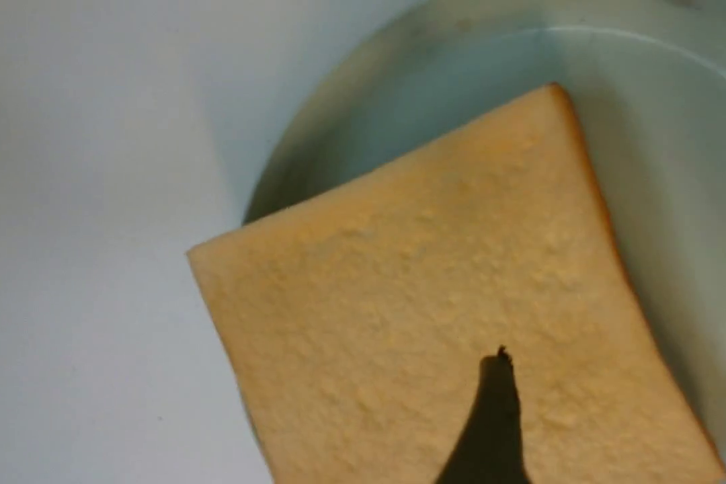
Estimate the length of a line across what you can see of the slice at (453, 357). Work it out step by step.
Physical span ≈ 12.2 cm
Edges: (259, 438), (628, 285)
Span in the image = √((628 − 259)² + (438 − 285)²) = 399 px
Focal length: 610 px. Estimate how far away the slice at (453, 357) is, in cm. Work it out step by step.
Depth = focal length × physical span ÷ span in the image = 610 × 12.2 ÷ 399 = 18.7 cm
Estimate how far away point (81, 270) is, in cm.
26.2
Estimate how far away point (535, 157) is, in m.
0.179
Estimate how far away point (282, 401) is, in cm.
19.1
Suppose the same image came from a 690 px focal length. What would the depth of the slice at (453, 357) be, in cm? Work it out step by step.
Depth = focal length × physical span ÷ span in the image = 690 × 12.2 ÷ 399 = 21.1 cm
